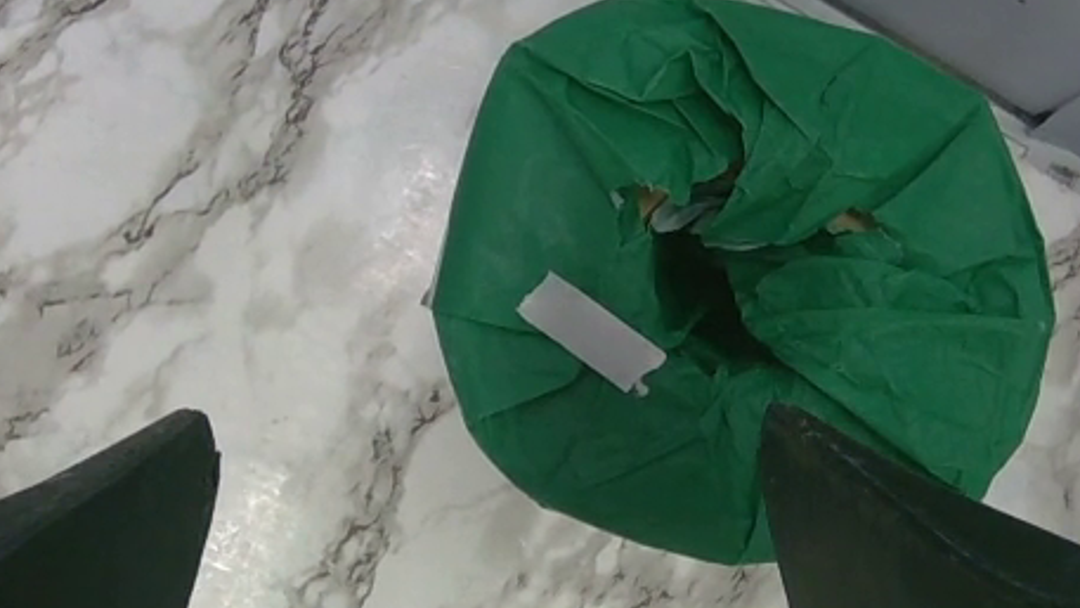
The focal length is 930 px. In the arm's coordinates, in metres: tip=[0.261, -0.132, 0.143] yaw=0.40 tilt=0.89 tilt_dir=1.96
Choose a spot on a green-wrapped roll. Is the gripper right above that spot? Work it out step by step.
Green-wrapped roll: pixel (752, 280)
Where the gripper would land: (486, 419)
Error right in the picture ≈ 0.050 m
Error up in the picture ≈ 0.024 m
Picture right, in the arm's axes = (cos(yaw), sin(yaw)) = (cos(0.40), sin(0.40)) = (0.921, 0.389)
Picture up, in the arm's axes = (-sin(yaw), cos(yaw)) = (-0.389, 0.921)
Move = error right × picture right + error up × picture up = 0.050 × (0.921, 0.389) + 0.024 × (-0.389, 0.921) = (0.037, 0.042) m
Goal = tip + move = (0.261, -0.132) + (0.037, 0.042) = (0.298, -0.090) m
Distance to move = √(0.037² + 0.042²) = 0.056 m
Lined up (within 0.02 m)? 0.056 ≥ 0.02, so no
